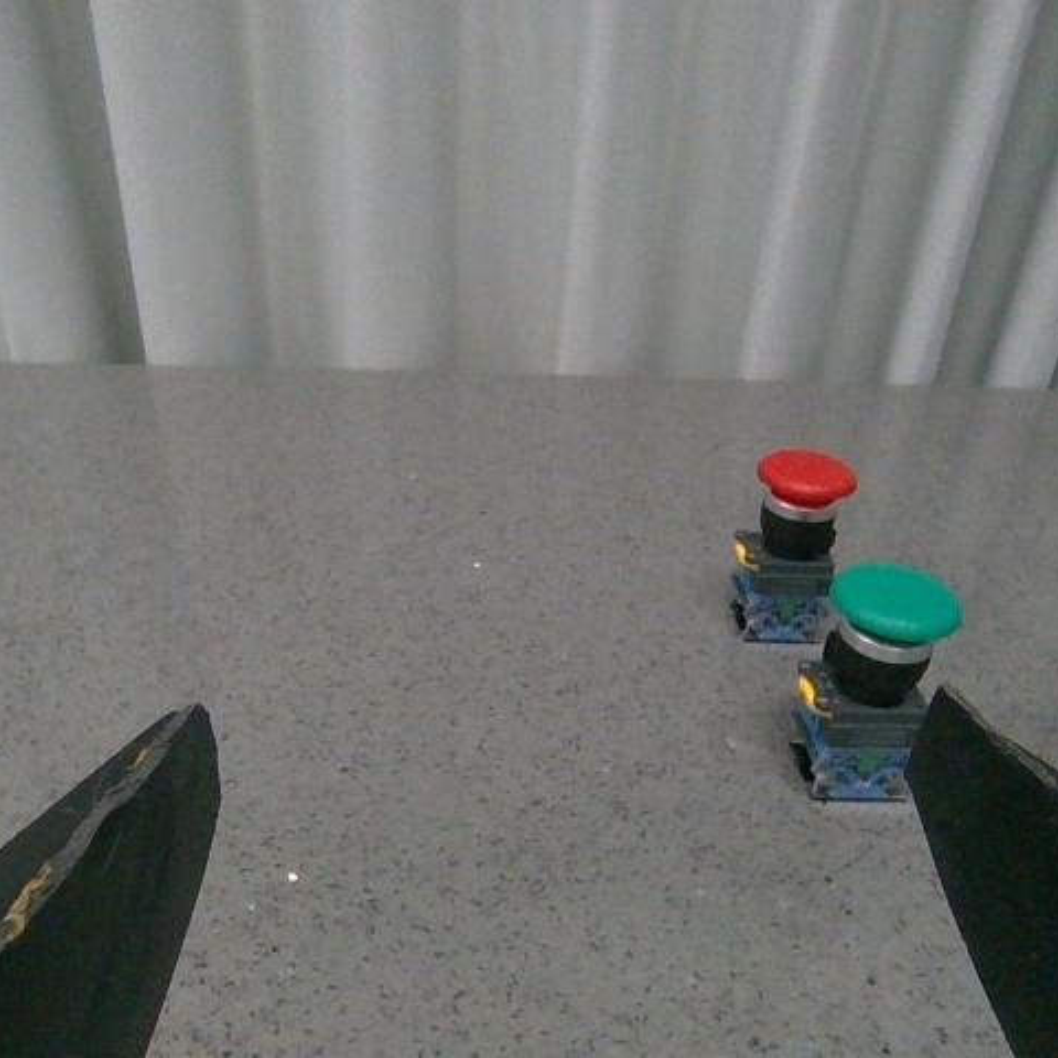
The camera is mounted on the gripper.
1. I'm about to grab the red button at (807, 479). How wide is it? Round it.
4 centimeters.
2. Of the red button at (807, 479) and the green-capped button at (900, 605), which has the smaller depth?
The green-capped button.
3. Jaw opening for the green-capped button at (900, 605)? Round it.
4 centimeters.
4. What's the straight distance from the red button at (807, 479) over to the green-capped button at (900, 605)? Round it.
9 centimeters.
